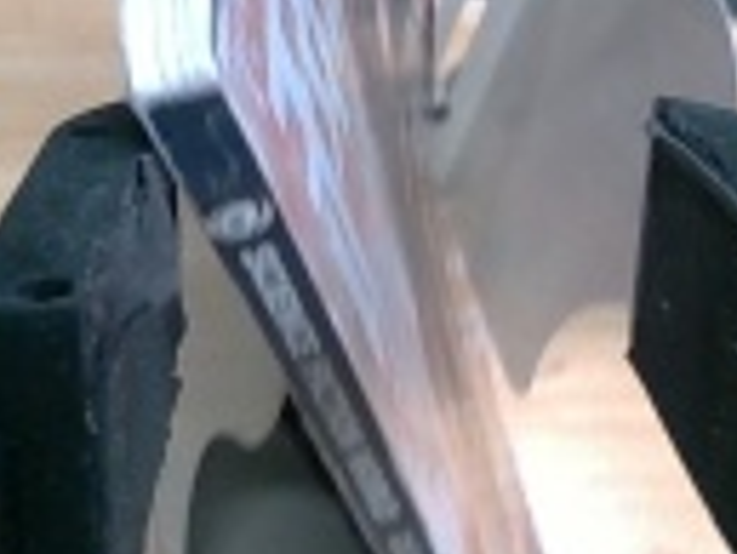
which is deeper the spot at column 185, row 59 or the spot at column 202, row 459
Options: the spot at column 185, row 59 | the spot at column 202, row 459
the spot at column 202, row 459
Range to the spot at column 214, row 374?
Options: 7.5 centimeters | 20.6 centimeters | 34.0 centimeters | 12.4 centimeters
34.0 centimeters
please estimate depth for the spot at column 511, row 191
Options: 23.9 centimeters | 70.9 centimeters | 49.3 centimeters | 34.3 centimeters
34.3 centimeters
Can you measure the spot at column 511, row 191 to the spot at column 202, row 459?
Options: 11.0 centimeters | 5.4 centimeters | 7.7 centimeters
11.0 centimeters
